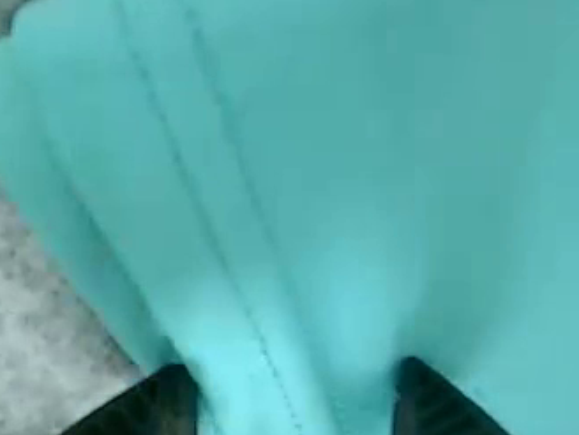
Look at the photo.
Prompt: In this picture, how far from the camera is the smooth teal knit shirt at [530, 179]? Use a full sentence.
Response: Seen from the camera, the smooth teal knit shirt at [530, 179] lies at a depth of 106 mm.

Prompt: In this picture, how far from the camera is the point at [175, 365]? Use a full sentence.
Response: Seen from the camera, the point at [175, 365] lies at a depth of 113 mm.

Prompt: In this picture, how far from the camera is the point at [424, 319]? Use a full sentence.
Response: Seen from the camera, the point at [424, 319] lies at a depth of 114 mm.

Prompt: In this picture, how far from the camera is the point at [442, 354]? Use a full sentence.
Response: Seen from the camera, the point at [442, 354] lies at a depth of 117 mm.

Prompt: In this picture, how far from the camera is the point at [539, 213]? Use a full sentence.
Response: Seen from the camera, the point at [539, 213] lies at a depth of 109 mm.

